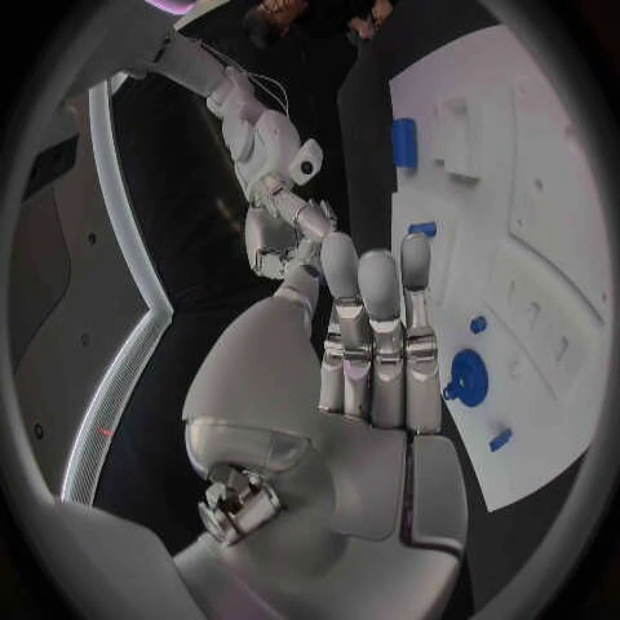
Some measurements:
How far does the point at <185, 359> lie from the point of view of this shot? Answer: 95.7 centimetres
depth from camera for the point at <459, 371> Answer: 16.3 centimetres
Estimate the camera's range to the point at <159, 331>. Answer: 115.7 centimetres
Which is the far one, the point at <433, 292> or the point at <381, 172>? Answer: the point at <381, 172>
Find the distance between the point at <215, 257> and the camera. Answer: 118.3 centimetres
